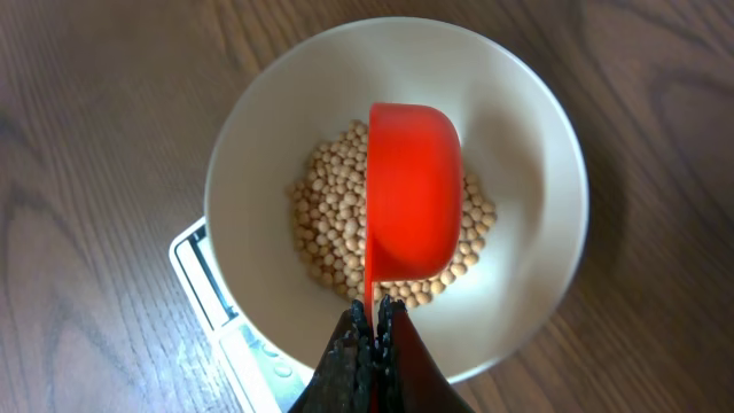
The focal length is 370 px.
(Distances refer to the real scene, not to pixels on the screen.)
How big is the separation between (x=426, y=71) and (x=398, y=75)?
0.02 meters

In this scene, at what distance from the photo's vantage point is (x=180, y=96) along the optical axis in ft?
1.01

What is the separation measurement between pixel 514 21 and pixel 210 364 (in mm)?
335

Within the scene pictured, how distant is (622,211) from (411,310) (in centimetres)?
15.7

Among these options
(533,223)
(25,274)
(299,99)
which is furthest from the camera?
(25,274)

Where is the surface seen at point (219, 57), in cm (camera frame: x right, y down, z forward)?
(-12.0, -12.2, 30.9)

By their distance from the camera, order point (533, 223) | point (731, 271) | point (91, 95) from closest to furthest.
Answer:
point (533, 223) < point (731, 271) < point (91, 95)

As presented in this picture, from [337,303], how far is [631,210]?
20.0 cm

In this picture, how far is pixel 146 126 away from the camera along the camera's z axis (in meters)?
0.30

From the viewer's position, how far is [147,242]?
11.22 inches

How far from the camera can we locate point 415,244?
104mm

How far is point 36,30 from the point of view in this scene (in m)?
0.34

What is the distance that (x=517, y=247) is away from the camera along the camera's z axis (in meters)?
0.19

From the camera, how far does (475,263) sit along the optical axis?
0.21 metres

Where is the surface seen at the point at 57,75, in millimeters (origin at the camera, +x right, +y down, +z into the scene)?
(-272, -115, 328)

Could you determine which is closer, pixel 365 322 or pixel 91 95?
pixel 365 322

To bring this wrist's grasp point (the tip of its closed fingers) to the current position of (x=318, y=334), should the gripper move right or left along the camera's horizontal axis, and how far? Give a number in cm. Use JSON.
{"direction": "left", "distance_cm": 2.1}

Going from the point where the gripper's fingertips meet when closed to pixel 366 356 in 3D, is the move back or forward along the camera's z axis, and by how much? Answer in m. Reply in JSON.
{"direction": "back", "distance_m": 0.020}

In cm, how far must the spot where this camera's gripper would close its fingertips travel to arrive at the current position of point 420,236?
3.2

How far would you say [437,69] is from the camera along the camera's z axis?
7.64 inches

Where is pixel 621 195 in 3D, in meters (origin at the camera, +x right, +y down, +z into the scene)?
(0.171, -0.006, 0.245)

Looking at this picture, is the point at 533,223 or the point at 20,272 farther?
the point at 20,272

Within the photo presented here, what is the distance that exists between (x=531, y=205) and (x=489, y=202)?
3.2 centimetres

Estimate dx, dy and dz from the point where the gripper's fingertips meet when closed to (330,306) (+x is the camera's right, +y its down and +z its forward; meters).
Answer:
(-0.017, 0.021, 0.107)

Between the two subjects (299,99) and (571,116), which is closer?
(299,99)

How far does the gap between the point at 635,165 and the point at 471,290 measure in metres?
0.15

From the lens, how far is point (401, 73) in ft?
0.67
